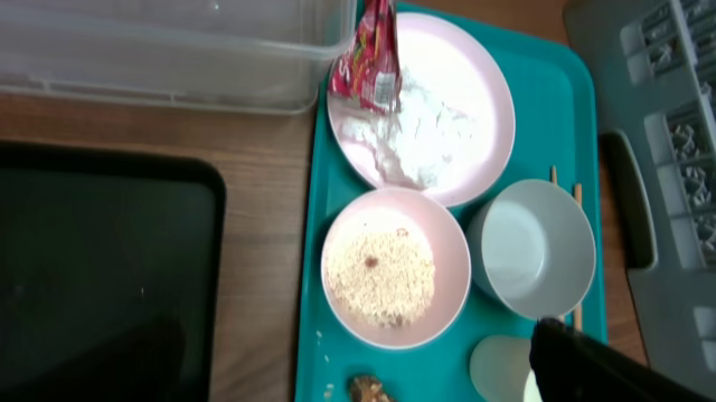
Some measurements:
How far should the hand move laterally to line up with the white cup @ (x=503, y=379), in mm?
In the left-right direction, the white cup @ (x=503, y=379) is displaced from the claw by 114 mm right.

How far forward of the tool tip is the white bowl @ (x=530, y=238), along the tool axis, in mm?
The forward offset of the white bowl @ (x=530, y=238) from the gripper's fingertips along the gripper's pointing direction is 238 mm.

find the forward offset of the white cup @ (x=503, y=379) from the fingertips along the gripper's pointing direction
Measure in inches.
In the gripper's forward direction, the gap from the tips to the white cup @ (x=503, y=379) measures 4.8 in.

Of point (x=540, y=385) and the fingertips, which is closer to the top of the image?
The fingertips are closer to the top edge than point (x=540, y=385).

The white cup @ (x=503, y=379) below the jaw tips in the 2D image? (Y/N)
Y.

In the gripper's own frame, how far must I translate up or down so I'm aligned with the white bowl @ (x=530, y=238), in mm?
The up/down move of the end effector in its own frame that lines it up with the white bowl @ (x=530, y=238) is 119 mm down.

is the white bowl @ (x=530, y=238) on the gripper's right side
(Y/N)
Y.

